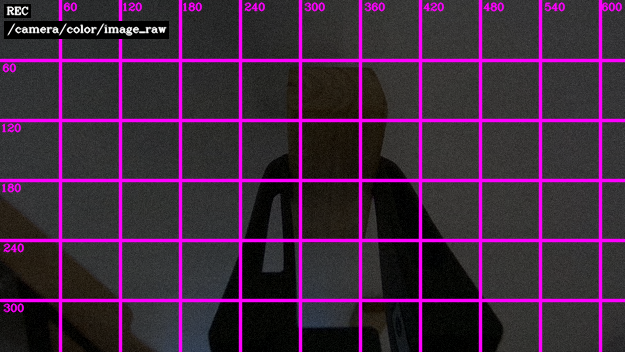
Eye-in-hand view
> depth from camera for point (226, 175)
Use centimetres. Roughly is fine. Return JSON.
{"answer_cm": 18}
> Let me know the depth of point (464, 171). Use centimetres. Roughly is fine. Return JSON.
{"answer_cm": 20}
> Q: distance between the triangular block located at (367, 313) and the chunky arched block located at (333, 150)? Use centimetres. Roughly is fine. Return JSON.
{"answer_cm": 25}
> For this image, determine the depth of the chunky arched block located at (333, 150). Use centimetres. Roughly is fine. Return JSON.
{"answer_cm": 10}
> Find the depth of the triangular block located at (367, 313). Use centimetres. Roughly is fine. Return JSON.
{"answer_cm": 31}
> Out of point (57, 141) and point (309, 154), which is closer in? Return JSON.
{"answer": "point (309, 154)"}
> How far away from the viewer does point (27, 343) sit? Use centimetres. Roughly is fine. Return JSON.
{"answer_cm": 27}
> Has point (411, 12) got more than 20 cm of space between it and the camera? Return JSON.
{"answer": false}
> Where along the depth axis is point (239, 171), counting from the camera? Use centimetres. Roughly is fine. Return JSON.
{"answer_cm": 18}
